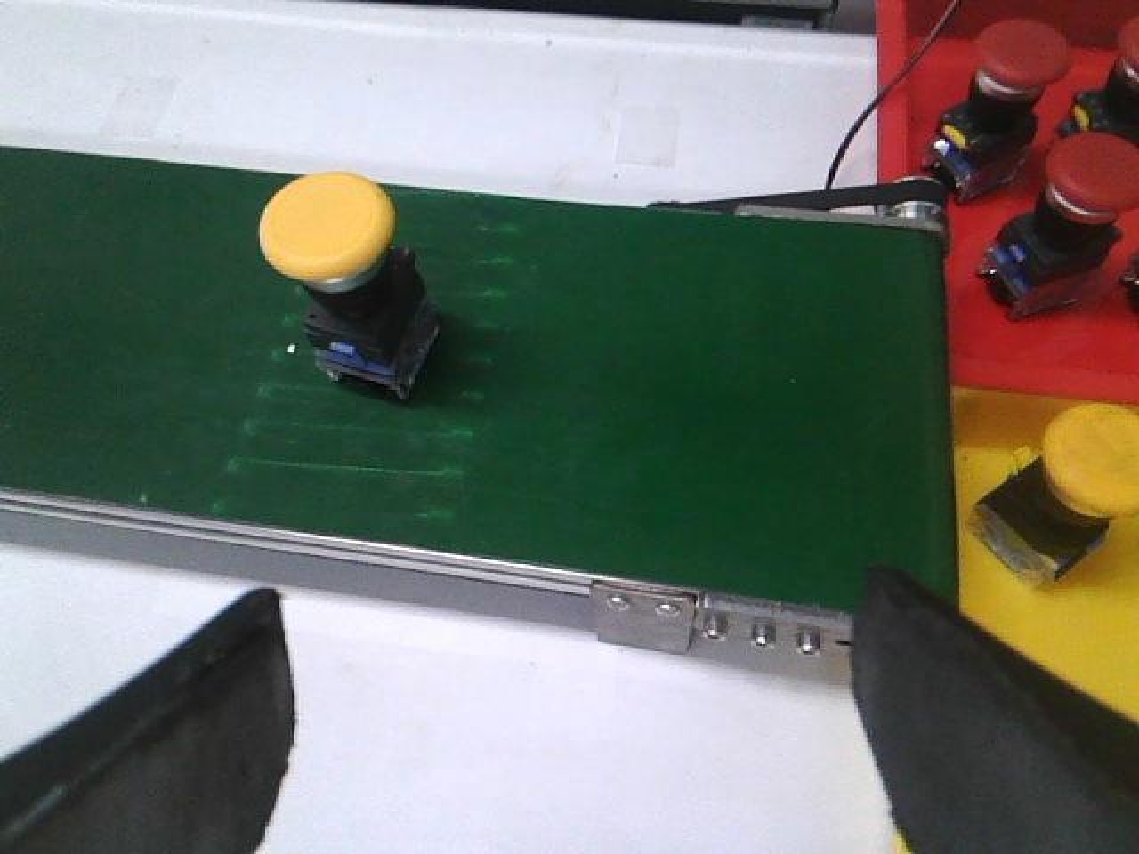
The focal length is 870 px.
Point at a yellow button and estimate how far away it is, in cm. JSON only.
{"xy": [330, 221], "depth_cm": 24.6}
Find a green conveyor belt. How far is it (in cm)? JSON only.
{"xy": [662, 395], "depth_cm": 29.9}
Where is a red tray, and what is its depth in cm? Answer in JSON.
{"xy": [1070, 351], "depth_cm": 37.0}
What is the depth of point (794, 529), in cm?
27.3
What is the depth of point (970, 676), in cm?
8.6
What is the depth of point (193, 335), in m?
0.322
